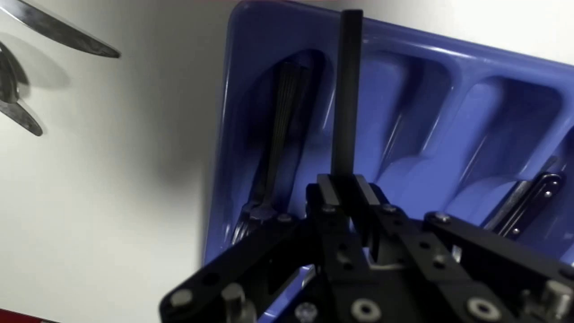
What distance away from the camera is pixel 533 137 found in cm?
21.8

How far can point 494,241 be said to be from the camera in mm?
106

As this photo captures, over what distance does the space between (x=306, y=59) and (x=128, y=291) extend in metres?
0.358

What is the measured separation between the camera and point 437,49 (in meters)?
0.176

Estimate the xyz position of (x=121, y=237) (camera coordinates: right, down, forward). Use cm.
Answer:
(-17.8, 8.4, 34.0)

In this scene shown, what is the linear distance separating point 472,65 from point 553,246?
190 millimetres

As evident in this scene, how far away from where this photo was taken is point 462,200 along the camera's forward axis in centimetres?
27.2

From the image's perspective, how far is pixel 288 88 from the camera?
0.228 metres

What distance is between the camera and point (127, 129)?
0.273m

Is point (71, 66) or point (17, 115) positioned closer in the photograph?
point (71, 66)

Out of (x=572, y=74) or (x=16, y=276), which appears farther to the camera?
(x=16, y=276)

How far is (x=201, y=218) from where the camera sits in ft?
1.034

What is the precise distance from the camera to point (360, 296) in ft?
0.245

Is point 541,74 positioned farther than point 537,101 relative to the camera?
No

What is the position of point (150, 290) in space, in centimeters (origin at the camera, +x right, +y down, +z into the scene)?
(-16.4, 16.0, 38.1)

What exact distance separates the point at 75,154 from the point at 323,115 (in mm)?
238

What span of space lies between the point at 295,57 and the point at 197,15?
7.8 centimetres

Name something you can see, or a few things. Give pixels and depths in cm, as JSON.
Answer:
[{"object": "dark riveted handle", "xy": [536, 198], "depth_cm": 26.9}, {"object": "slim utensil", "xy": [280, 121], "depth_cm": 24.2}]
